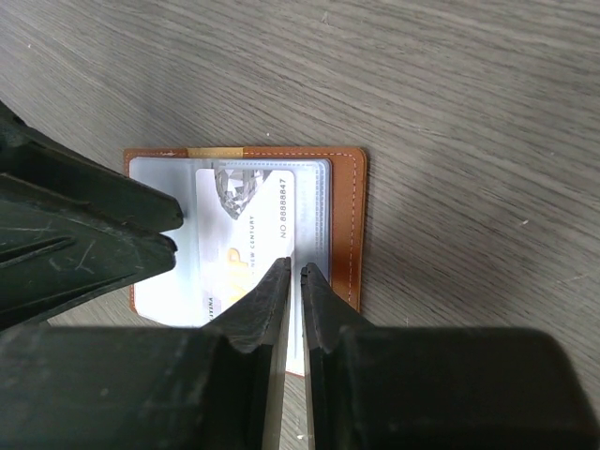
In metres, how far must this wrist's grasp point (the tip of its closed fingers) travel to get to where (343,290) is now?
0.022

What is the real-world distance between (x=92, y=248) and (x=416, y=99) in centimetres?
12.8

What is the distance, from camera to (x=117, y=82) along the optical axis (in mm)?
220

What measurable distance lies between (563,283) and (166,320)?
7.56 inches

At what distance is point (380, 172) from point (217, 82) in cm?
9.4

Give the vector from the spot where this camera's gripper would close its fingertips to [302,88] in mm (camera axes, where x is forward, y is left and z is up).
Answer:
(2, -3, 74)

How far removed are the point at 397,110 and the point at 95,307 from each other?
0.259m

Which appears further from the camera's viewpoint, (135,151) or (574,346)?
(135,151)

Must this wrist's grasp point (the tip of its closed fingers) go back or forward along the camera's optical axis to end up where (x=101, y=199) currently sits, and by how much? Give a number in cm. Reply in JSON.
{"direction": "forward", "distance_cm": 2.1}

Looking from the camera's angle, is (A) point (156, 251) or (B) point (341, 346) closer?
(B) point (341, 346)

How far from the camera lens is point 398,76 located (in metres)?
0.129

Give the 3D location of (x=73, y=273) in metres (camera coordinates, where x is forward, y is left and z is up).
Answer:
(0.134, 0.084, -0.018)

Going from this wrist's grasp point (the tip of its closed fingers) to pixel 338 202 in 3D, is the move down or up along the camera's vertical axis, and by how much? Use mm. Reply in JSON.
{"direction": "up", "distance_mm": 27}

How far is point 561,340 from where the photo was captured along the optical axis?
0.113 m

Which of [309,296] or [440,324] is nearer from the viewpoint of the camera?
[309,296]

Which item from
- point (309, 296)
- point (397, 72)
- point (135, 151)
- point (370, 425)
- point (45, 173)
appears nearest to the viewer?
point (370, 425)

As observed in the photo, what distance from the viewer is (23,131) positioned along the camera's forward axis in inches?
6.16

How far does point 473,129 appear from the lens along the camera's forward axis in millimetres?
119

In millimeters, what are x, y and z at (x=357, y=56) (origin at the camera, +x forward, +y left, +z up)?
(137, -21, 63)

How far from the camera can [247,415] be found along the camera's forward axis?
6.1 cm

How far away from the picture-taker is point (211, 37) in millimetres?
175

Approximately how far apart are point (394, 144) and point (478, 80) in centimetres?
3.3

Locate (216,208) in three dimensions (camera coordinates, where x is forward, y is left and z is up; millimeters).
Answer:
(175, 41, 8)

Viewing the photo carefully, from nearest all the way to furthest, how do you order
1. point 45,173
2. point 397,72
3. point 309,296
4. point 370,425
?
point 370,425
point 309,296
point 397,72
point 45,173

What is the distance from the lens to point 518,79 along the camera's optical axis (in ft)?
0.361

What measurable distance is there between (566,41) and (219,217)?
0.142m

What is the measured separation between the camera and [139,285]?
0.735 feet
